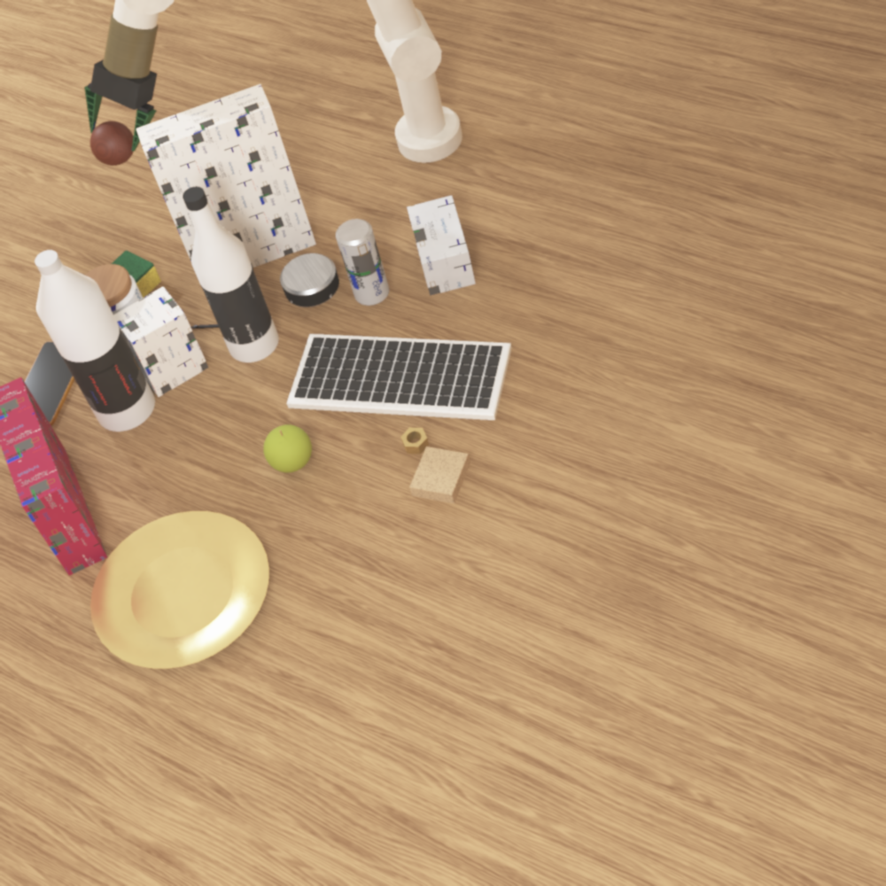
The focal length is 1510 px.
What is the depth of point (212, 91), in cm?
261.4
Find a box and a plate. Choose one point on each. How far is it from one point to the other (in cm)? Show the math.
Box: pixel (439, 475), depth ~ 200.1 cm
Plate: pixel (179, 589), depth ~ 198.2 cm
Difference across the image ~ 37.3 cm
Depth difference = 200.1 - 198.2 = 1.9 cm
Total distance = sqrt(difference across the image**2 + depth difference**2) = sqrt(37.3**2 + 1.9**2) = 37.3 cm
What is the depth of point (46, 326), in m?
2.013
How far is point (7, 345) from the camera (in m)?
2.320
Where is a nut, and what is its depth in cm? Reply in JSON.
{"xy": [416, 446], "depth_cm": 204.3}
